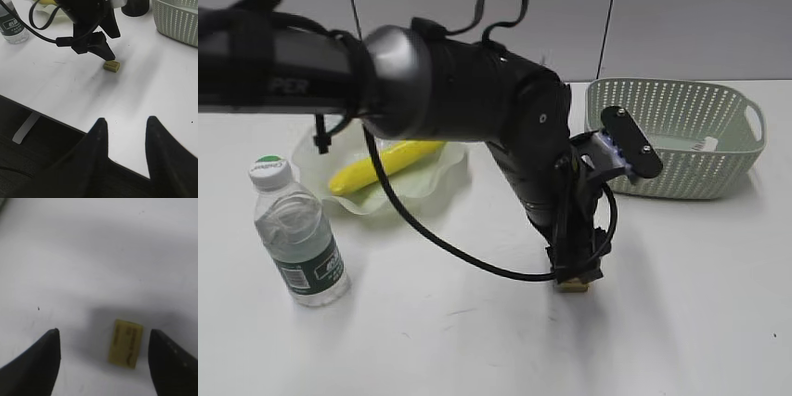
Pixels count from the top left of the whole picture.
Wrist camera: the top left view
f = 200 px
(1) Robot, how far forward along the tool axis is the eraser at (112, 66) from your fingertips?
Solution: About 30.4cm
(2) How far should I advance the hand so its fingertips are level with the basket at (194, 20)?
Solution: About 30.6cm
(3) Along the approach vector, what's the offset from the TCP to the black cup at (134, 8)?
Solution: About 44.5cm
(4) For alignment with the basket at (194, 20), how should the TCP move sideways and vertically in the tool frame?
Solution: 13.5cm right, 3.6cm up
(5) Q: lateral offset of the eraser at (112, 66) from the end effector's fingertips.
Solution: 2.4cm left
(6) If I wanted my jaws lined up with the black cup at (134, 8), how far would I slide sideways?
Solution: 2.7cm right
